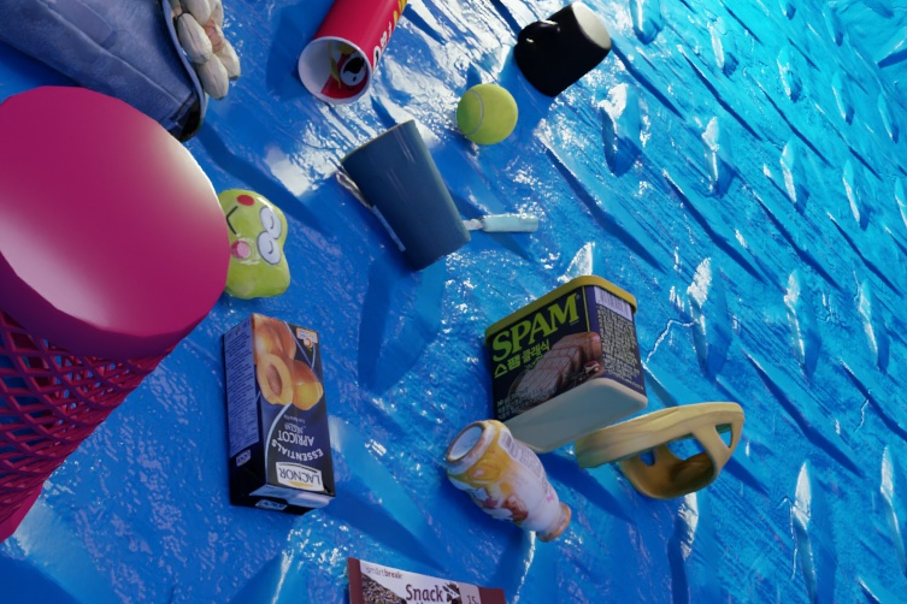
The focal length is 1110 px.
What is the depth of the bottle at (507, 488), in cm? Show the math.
Edges: (456, 435), (562, 532)
Physical size across the line of sight: about 11.5 cm
Size in pixels = sqrt((562 - 456)^2 + (532 - 435)^2) = 144 px
Depth = focal length * physical size / size in pixels = 1110 * 11.5 / 144 = 88.6 cm
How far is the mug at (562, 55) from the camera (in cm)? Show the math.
Edges: (523, 75), (599, 18)
Physical size across the line of sight: about 11.7 cm
Size in pixels = sqrt((599 - 523)^2 + (75 - 18)^2) = 95 px
Depth = focal length * physical size / size in pixels = 1110 * 11.7 / 95 = 136.7 cm
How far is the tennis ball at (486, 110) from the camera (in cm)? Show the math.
Edges: (455, 114), (518, 114)
Physical size across the line of sight: about 6.7 cm
Size in pixels = 518 - 455 = 63 px
Depth = focal length * physical size / size in pixels = 1110 * 6.7 / 63 = 118.0 cm
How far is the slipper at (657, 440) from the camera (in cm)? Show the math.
Edges: (578, 464), (744, 413)
Physical size across the line of sight: about 16.3 cm
Size in pixels = sqrt((744 - 578)^2 + (464 - 413)^2) = 174 px
Depth = focal length * physical size / size in pixels = 1110 * 16.3 / 174 = 104.0 cm
